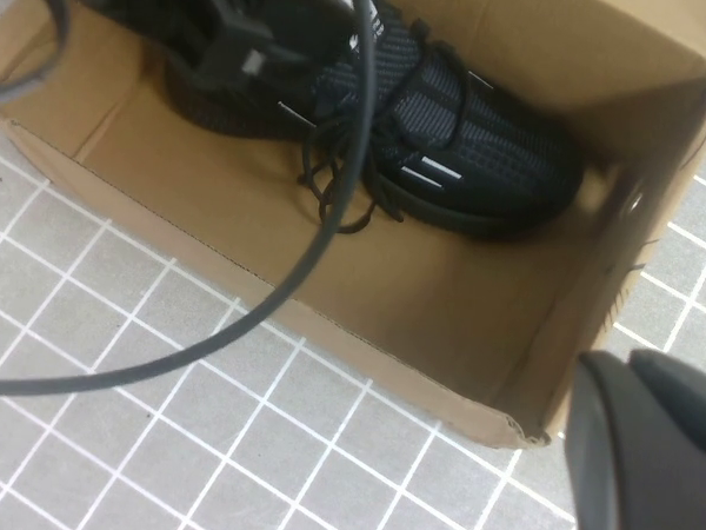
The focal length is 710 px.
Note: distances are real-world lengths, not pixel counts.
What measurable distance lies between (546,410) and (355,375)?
0.146 metres

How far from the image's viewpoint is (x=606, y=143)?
18.02 inches

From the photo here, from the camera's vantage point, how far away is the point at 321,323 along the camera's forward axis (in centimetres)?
33.3

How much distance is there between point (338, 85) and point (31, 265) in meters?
0.220

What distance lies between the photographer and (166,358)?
0.426 metres

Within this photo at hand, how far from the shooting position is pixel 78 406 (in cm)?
42.0

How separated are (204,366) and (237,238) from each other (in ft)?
0.272

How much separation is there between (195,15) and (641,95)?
285 millimetres

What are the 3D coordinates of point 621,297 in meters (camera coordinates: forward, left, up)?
(0.317, -0.120, -0.014)

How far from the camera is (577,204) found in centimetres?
46.9

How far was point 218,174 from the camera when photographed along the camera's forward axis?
461 mm

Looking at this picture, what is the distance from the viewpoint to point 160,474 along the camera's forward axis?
41.2 cm

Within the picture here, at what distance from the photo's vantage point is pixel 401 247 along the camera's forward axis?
454 mm

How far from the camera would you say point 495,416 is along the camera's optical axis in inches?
12.07

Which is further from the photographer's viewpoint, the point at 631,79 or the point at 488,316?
the point at 488,316

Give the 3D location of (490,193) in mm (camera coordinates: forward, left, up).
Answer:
(422, -82, 42)

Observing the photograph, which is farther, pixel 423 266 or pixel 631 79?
pixel 423 266

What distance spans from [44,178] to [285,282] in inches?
6.95

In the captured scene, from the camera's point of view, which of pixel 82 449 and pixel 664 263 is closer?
pixel 82 449

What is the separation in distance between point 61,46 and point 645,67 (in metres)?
0.312

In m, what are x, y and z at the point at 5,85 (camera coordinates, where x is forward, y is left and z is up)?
(0.353, 0.172, 0.089)
